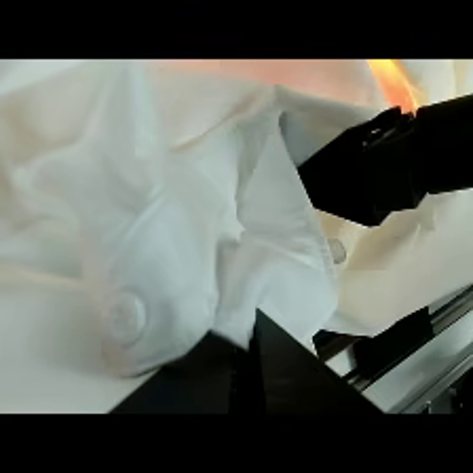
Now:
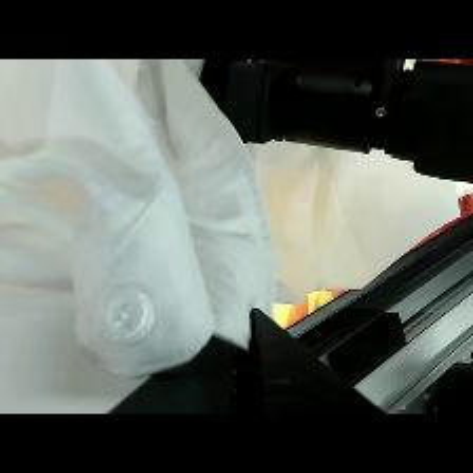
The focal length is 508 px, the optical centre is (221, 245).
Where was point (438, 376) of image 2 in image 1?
[465, 370]
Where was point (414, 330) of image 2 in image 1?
[443, 322]
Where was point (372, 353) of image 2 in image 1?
[398, 345]
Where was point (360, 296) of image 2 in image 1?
hidden
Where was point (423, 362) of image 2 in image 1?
[450, 355]
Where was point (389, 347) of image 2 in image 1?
[416, 339]
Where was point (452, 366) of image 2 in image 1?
out of view
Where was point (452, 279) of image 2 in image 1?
out of view
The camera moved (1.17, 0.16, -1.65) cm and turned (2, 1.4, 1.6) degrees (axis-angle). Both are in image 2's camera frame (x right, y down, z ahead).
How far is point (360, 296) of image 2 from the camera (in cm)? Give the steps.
In image 1: hidden, so can't triangulate
Estimated depth ≈ 52.5 cm
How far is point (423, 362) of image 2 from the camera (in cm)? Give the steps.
In image 1: (450, 355)
Lens distortion: small
With the camera's turn undone = (450, 355) rotated by (-2, -1.4, -1.6) degrees = (440, 366)
Disparity in x = 440 − 423 = 17 px
Pixels from centre = 440 − 221 = 219 px
Depth = (focal length × move right − pixels from centre × move ahead) / disparity = (508 × 1.17 − 219 × (-1.65)) / 17 = (594.36 − (-361.35)) / 17 = 955.71 / 17 = 56.2 cm
